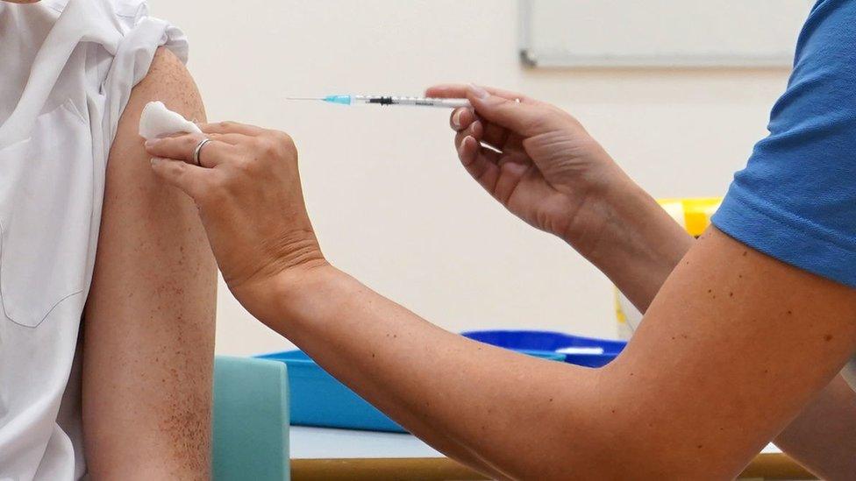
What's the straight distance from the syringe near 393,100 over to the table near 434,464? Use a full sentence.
The syringe near 393,100 and the table near 434,464 sit about 0.30 m from each other.
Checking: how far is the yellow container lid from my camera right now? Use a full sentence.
Relative to the camera, the yellow container lid sits at a depth of 1.59 m.
